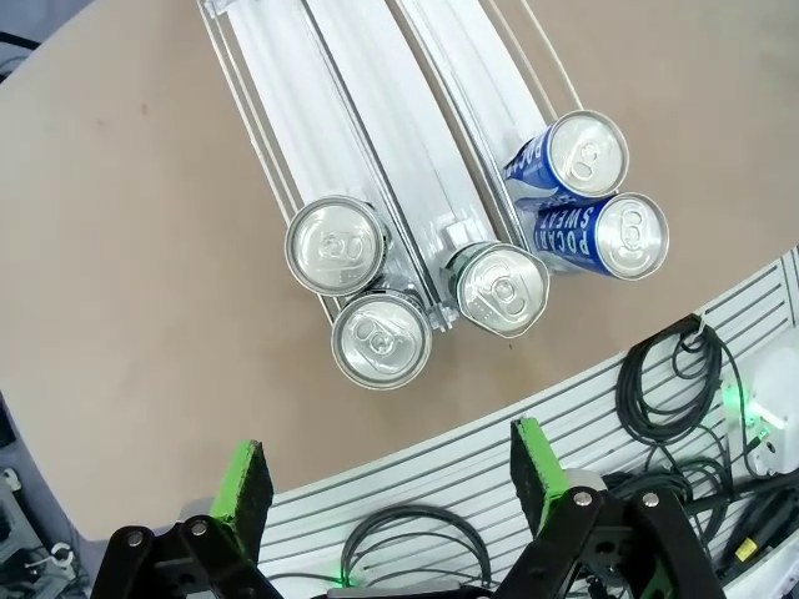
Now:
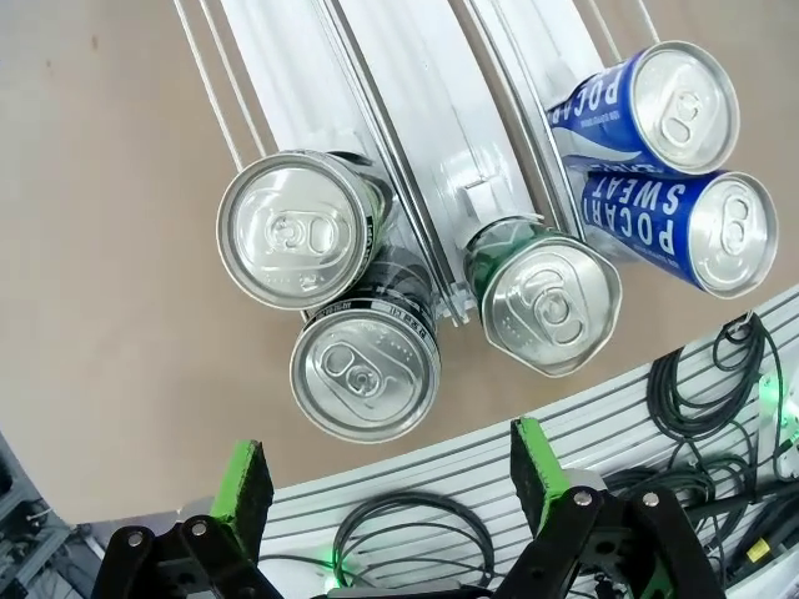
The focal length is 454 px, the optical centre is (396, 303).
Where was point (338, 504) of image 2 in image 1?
[343, 521]
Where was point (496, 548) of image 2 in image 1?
[491, 557]
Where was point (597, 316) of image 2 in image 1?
[535, 295]
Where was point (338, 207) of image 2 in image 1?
[364, 229]
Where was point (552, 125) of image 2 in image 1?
[506, 177]
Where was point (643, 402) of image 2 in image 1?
[613, 412]
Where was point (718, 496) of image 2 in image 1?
[696, 496]
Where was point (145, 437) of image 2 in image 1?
[178, 447]
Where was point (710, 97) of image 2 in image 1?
[606, 144]
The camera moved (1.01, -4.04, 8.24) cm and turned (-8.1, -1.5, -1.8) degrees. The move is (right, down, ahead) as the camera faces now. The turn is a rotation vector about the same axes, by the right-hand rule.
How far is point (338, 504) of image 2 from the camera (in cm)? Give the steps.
In image 1: (343, 521)
Lens distortion: too large to triangulate
Depth by eye ≈ 53.2 cm
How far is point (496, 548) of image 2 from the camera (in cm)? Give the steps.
In image 1: (491, 557)
Lens distortion: too large to triangulate
Depth by eye ≈ 54.2 cm
